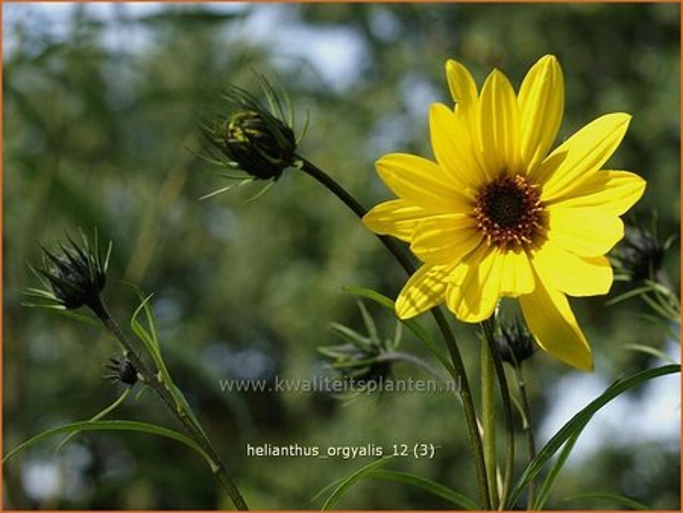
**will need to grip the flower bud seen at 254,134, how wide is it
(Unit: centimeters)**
1.6 cm

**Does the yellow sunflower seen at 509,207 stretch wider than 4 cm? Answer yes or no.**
yes

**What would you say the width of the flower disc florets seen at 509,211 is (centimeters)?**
1.3 cm

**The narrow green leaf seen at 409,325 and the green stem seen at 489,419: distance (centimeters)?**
2.3 cm

